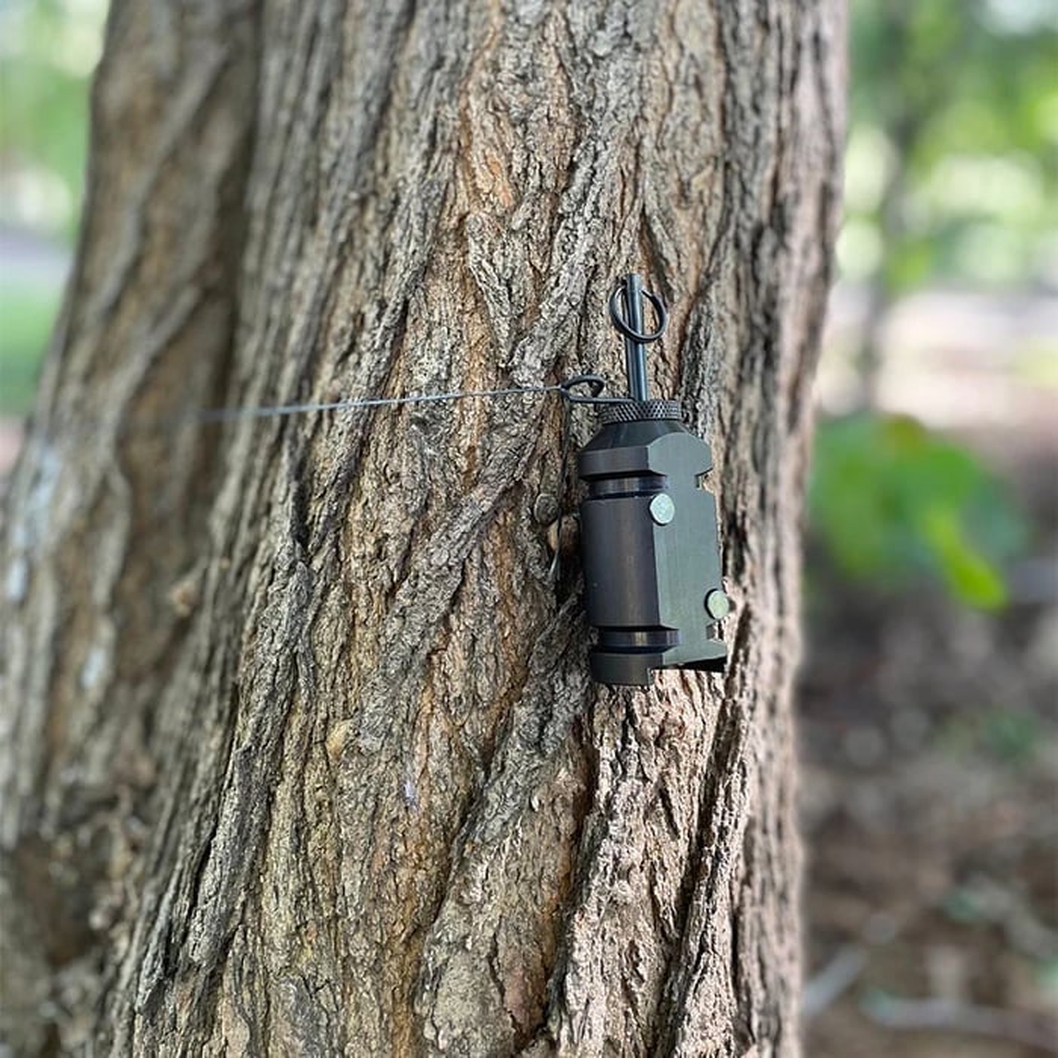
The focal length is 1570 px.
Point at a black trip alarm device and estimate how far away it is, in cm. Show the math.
Location: (647, 525)
Opposite edges: (632, 274), (650, 682)
Span in pixels = sqrt((650 - 632)**2 + (682 - 274)**2) = 408 px
Physical span ~ 10.3 cm
Depth = focal length * physical span / span in pixels = 1570 * 10.3 / 408 = 39.6 cm
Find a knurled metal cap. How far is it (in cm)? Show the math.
Location: (640, 411)
Opposite edges: (602, 413), (679, 408)
Span in pixels = sqrt((679 - 602)**2 + (413 - 408)**2) = 77 px
Physical span ~ 2.0 cm
Depth = focal length * physical span / span in pixels = 1570 * 2.0 / 77 = 40.8 cm
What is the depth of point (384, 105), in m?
0.469
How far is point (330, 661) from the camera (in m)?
0.418
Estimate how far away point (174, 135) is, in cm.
59.3
